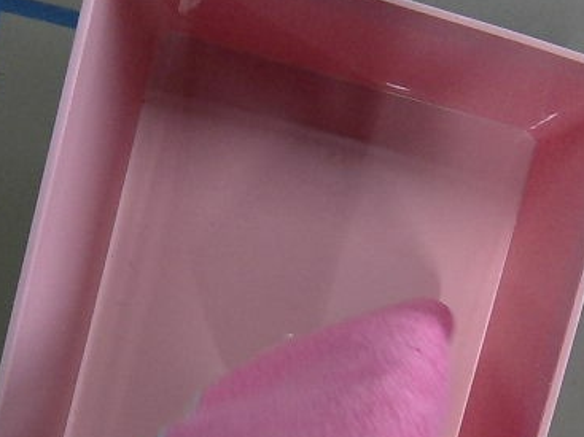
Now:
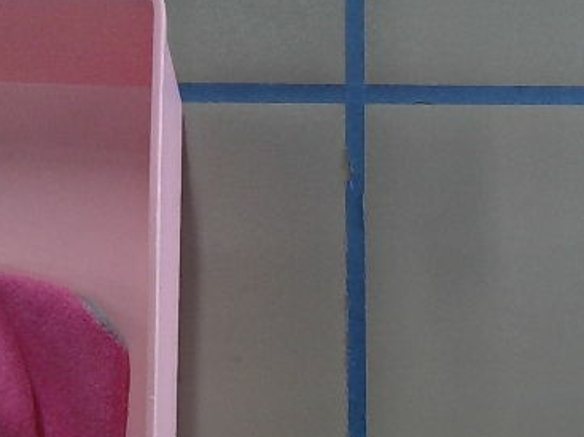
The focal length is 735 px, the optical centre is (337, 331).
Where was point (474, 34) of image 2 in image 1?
out of view
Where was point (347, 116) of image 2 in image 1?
out of view
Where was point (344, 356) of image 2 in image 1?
out of view
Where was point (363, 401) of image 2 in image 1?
out of view
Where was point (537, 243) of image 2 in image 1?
out of view
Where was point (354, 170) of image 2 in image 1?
out of view
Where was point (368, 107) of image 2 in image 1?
out of view
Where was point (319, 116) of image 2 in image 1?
out of view
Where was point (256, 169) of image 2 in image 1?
out of view
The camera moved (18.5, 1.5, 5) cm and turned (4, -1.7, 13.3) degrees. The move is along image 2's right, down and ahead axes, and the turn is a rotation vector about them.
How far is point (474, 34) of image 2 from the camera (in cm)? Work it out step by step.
In image 1: out of view, so can't triangulate
Depth by eye ≈ 39.3 cm
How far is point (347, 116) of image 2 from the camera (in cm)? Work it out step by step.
In image 1: out of view, so can't triangulate
Depth by eye ≈ 38.9 cm
